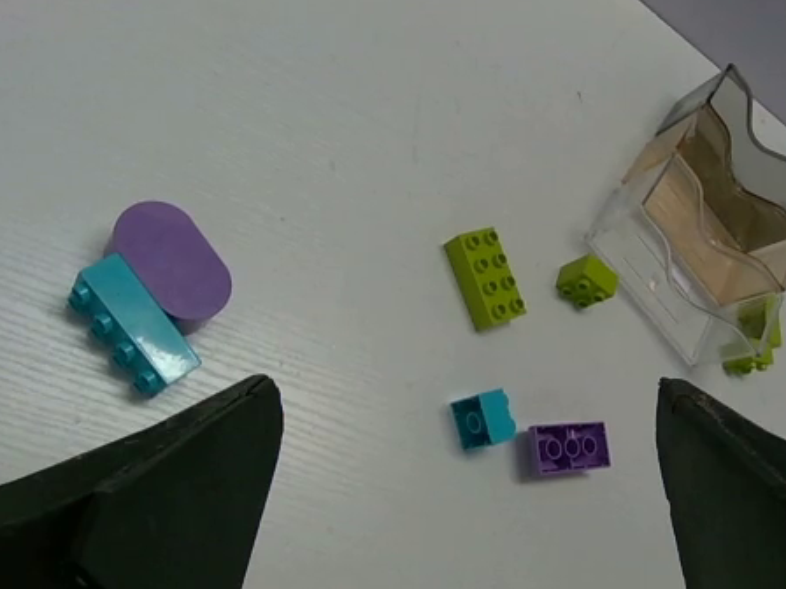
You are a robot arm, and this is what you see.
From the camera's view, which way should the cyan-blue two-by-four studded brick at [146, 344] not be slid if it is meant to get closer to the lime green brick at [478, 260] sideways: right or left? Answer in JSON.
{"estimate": "left"}
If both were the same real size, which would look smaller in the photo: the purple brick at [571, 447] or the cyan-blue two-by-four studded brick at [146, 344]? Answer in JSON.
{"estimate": "the purple brick"}
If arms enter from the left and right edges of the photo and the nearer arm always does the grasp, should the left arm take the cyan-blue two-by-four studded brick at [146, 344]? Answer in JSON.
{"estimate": "yes"}
